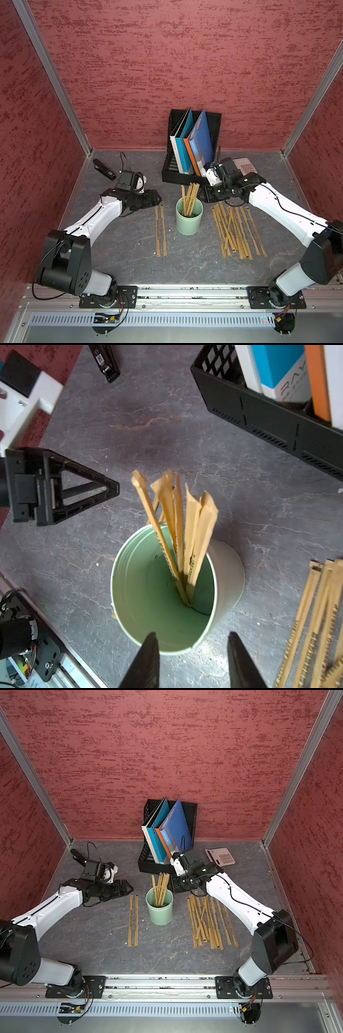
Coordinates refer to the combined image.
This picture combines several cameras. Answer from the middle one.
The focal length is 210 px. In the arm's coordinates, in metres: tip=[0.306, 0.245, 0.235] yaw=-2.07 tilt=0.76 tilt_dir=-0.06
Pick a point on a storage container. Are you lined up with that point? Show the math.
Storage container: pixel (138, 583)
Where the gripper would land if it went straight down: (254, 599)
Gap right in the picture ≈ -0.110 m
Gap up in the picture ≈ 0.022 m
Picture right, in the arm's axes = (cos(yaw), sin(yaw)) = (cos(-2.07), sin(-2.07)) = (-0.479, -0.878)
Picture up, in the arm's axes = (-sin(yaw), cos(yaw)) = (0.878, -0.479)
Move = gap right × picture right + gap up × picture up = -0.110 × (-0.479, -0.878) + 0.022 × (0.878, -0.479) = (0.072, 0.086) m
Target = tip + move = (0.306, 0.245) + (0.072, 0.086) = (0.378, 0.331) m
Length of the move = √(0.072² + 0.086²) = 0.112 m
Lined up (within 0.02 m)? 0.112 ≥ 0.02, so no
